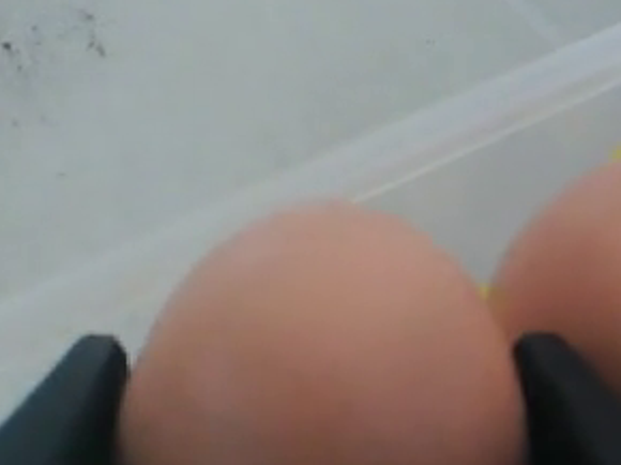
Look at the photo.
[request] Depth of the spot at (x=457, y=20) minus depth of the spot at (x=277, y=438)? Give it in meters.
[reply] 0.149 meters
[request] Depth of the spot at (x=159, y=290) minus depth of the spot at (x=195, y=376)? Give it in meters.
[reply] 0.107 meters
[request] Depth of the spot at (x=187, y=48) minus depth of the spot at (x=442, y=463)? Give it in meters.
[reply] 0.150 meters
[request] What's the distance from my viewpoint to the spot at (x=386, y=204)? Give it in meters.
[reply] 0.210 meters
[request] How far from the spot at (x=442, y=463) is the spot at (x=159, y=290)? Give it in meters.
[reply] 0.118 meters
